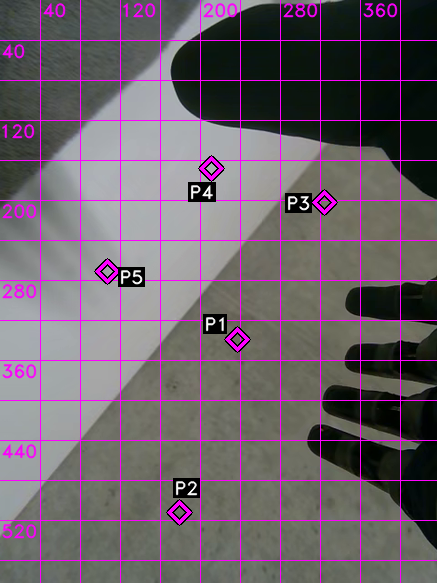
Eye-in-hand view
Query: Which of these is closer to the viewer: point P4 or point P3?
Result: point P4
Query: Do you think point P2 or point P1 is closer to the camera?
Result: point P2
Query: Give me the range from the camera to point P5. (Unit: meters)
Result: 0.512 meters
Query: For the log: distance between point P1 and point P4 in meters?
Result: 0.326 meters
